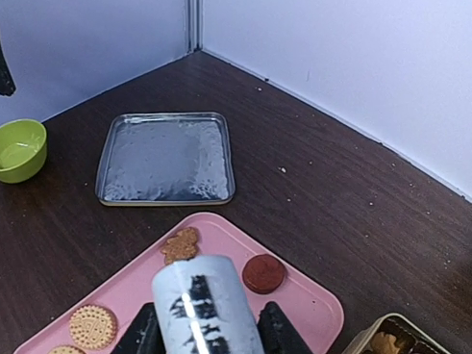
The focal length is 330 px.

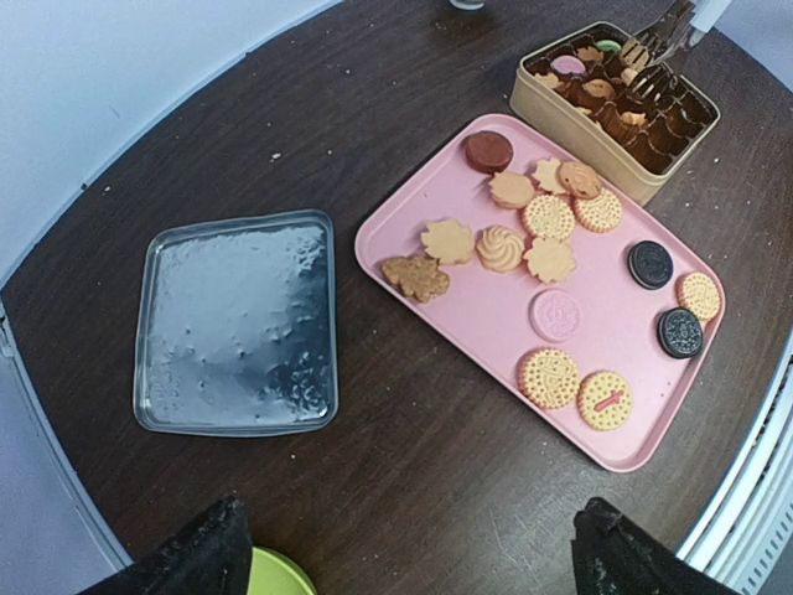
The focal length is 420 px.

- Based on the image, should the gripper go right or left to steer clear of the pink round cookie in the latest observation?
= left
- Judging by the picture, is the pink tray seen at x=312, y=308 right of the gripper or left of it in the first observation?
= right
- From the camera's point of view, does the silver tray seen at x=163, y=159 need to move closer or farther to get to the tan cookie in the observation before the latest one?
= closer
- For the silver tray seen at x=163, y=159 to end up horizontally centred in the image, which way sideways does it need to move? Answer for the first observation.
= right
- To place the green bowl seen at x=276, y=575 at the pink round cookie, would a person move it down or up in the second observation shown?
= up
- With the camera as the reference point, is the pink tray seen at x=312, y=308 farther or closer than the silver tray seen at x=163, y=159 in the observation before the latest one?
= closer
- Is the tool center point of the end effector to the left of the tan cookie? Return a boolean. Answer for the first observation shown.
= False
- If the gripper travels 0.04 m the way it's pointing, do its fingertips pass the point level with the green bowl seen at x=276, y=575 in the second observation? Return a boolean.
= False
